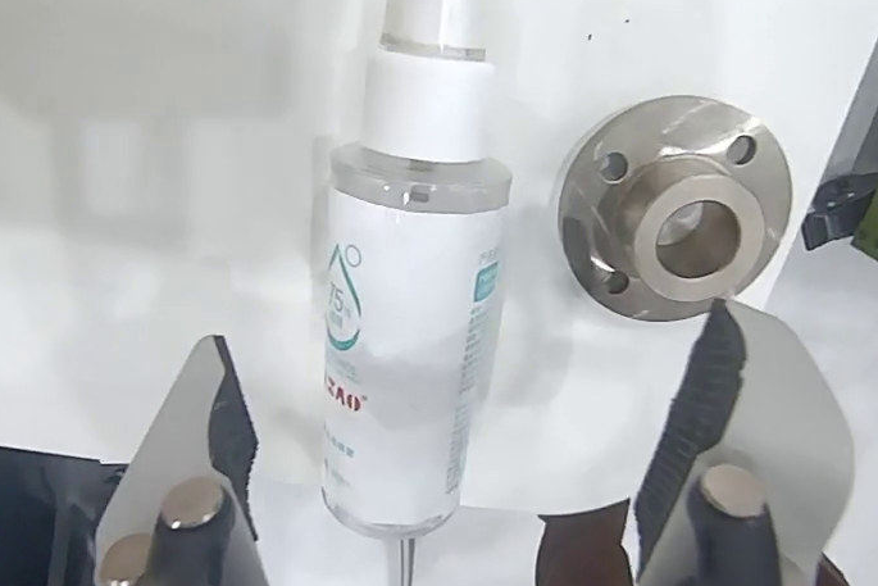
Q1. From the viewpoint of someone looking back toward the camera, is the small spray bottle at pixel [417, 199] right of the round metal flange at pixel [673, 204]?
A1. yes

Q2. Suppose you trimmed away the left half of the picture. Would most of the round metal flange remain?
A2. yes

